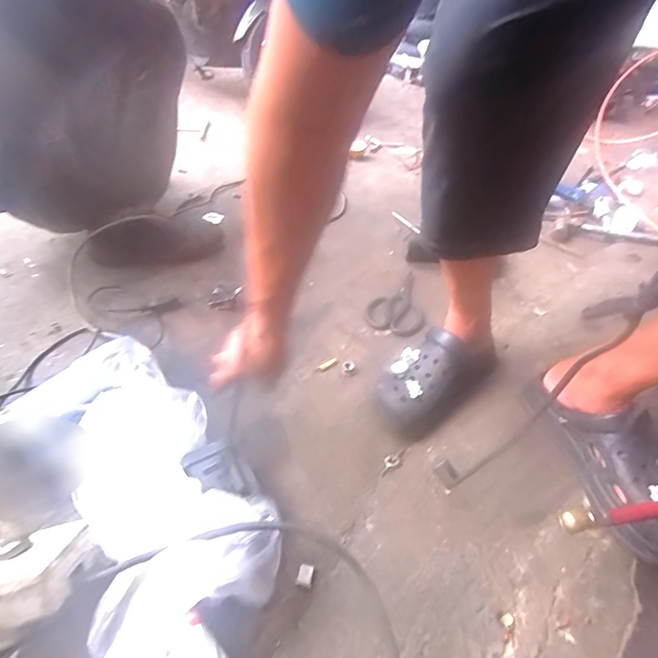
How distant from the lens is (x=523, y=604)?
0.408 metres

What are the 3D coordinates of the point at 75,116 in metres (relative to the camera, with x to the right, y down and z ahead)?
(-0.396, -0.332, 0.674)

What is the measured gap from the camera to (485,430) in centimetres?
57.3

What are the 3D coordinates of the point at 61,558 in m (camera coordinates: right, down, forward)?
(-0.239, 0.204, 0.385)

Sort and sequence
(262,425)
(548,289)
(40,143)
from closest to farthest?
(262,425), (40,143), (548,289)

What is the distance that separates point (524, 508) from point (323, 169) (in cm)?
42.7

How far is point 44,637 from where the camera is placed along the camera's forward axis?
0.407m

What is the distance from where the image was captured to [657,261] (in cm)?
89.8

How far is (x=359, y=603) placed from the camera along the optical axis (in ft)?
1.390

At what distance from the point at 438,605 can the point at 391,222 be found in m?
0.836

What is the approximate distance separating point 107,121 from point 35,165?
0.462 ft

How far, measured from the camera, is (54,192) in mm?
741

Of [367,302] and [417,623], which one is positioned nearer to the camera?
[417,623]

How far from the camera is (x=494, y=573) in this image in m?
0.434

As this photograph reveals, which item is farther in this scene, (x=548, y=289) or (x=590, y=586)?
(x=548, y=289)

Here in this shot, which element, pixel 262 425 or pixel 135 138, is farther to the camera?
pixel 135 138

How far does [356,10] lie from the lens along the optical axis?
0.694 feet

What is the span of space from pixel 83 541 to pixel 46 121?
2.043 ft

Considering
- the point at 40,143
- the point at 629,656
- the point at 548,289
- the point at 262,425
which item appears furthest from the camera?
the point at 548,289

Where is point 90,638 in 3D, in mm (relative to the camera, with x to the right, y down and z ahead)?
(-216, 281, 391)

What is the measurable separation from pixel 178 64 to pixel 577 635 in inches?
35.28

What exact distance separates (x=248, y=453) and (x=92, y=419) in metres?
0.186

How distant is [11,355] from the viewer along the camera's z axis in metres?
0.677
